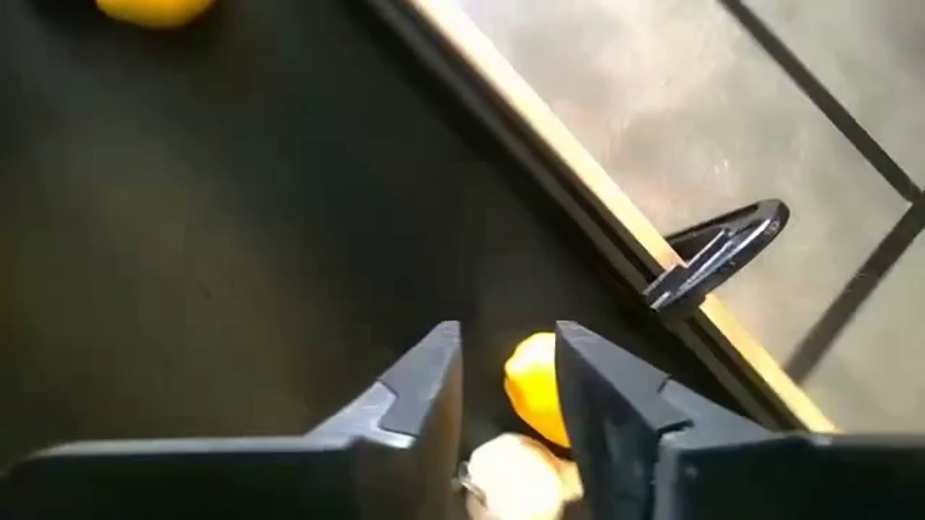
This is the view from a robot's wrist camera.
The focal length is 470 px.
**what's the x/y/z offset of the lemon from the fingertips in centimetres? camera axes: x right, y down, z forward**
(1.8, 3.8, 10.3)

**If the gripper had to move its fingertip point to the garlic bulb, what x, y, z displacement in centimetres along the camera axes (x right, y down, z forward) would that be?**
(0.8, 7.5, 9.3)

